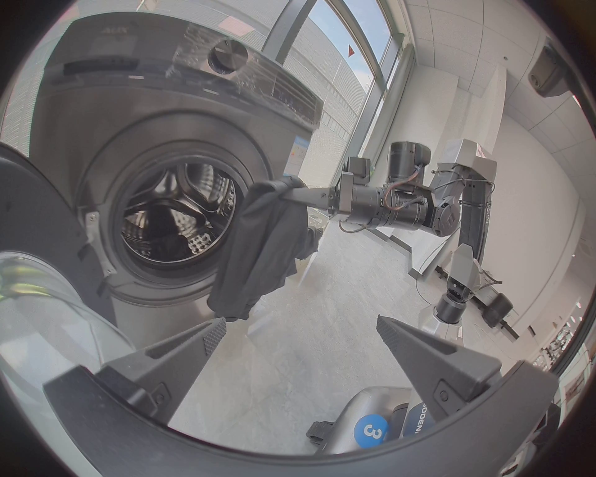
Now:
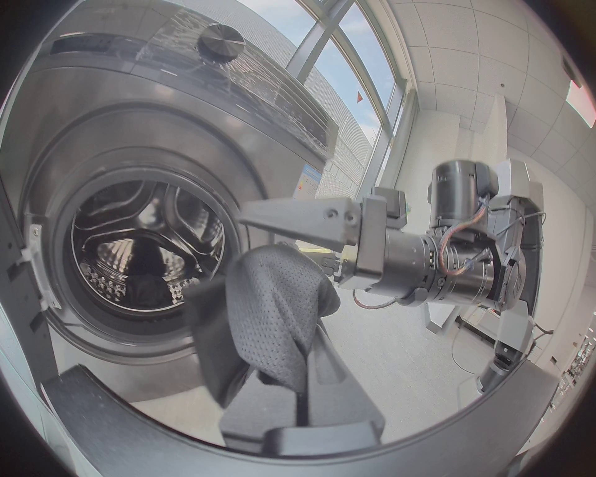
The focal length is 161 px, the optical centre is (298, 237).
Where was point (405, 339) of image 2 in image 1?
[388, 282]
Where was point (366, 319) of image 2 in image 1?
[353, 262]
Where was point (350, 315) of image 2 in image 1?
[339, 258]
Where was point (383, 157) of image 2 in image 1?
[376, 109]
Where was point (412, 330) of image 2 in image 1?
[395, 275]
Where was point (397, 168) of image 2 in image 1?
[389, 121]
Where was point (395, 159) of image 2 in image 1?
[387, 112]
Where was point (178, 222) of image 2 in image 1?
[191, 188]
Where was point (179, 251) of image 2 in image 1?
[191, 211]
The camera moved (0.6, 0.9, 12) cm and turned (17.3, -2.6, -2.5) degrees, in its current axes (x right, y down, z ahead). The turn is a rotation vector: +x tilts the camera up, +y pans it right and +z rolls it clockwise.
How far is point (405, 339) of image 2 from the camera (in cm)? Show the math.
Match in image 1: (388, 282)
Lens distortion: too large to triangulate
Depth by eye ≈ 100.0 cm
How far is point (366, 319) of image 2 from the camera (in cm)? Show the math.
Match in image 1: (353, 262)
Lens distortion: too large to triangulate
Depth by eye ≈ 114.9 cm
